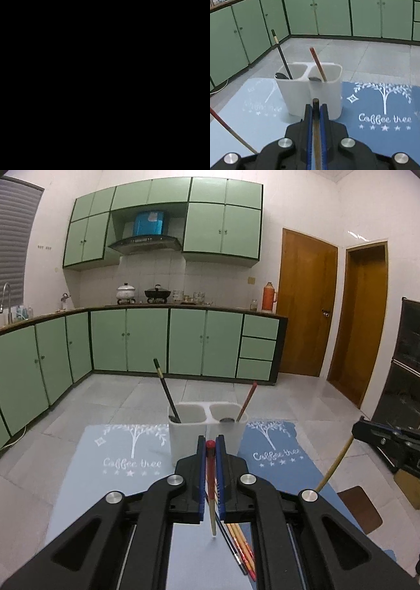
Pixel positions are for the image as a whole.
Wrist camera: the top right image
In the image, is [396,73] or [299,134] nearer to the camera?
[299,134]

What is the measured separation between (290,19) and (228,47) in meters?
1.063

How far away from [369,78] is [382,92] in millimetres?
949

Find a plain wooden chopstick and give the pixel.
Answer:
(317, 160)

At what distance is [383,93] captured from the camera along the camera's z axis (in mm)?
462

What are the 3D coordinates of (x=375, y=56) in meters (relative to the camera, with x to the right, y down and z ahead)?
(0.601, -0.274, 1.636)

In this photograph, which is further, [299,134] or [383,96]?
[383,96]

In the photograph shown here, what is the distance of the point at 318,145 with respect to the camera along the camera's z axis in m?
0.120

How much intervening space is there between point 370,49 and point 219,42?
1554 millimetres

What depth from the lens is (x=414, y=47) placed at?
166.6 cm

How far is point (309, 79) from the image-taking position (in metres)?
0.356

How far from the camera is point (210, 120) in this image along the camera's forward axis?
1.215 m

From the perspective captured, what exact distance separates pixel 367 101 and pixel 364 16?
1.630m

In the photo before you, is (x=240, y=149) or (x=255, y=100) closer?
(x=240, y=149)

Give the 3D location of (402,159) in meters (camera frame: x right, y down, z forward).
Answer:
(0.039, 0.035, 0.066)

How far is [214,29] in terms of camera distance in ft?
4.480

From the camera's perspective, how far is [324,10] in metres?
1.975

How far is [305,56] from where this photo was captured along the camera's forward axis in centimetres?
187.7
